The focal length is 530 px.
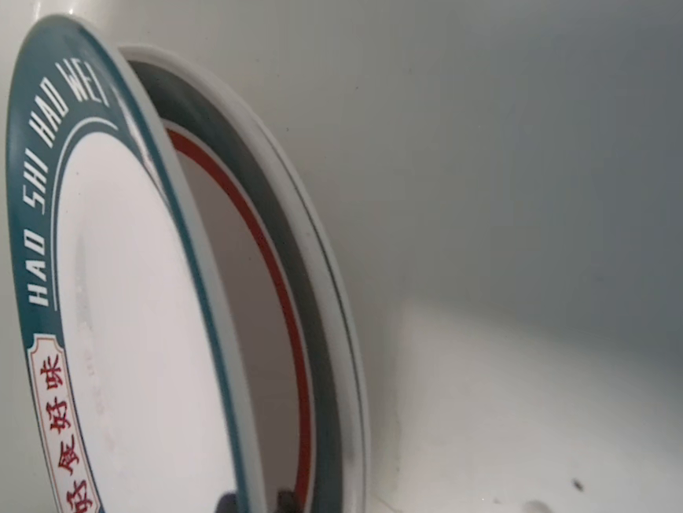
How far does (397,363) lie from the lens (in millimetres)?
125

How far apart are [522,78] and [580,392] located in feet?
0.171

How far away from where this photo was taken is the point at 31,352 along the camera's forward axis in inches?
7.72

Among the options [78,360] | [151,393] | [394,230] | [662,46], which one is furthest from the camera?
[78,360]

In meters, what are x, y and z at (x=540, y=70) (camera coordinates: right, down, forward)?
(0.033, -0.030, 0.097)

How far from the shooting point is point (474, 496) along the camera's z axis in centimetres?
12.0

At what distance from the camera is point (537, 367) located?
10.7 cm

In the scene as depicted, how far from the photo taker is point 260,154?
0.391 ft

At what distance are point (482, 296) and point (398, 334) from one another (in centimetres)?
2.1

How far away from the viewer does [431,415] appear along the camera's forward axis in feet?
0.401

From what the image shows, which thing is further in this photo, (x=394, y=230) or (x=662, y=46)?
(x=394, y=230)

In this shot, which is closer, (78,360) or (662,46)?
(662,46)

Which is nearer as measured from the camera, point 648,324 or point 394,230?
point 648,324

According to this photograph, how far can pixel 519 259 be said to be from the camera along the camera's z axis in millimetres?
105

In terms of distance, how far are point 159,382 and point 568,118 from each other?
0.115 meters

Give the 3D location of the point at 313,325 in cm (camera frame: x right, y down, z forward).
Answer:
(-0.7, 1.4, 12.0)

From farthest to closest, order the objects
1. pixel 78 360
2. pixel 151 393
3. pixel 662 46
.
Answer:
pixel 78 360
pixel 151 393
pixel 662 46

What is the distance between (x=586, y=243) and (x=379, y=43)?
52 mm

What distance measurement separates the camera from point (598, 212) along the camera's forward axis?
9.7 cm

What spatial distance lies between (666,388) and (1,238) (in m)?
0.229

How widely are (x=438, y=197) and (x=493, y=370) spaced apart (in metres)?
0.033

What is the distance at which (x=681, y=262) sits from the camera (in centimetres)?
9.2

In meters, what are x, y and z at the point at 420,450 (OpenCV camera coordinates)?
(0.016, 0.039, 0.125)
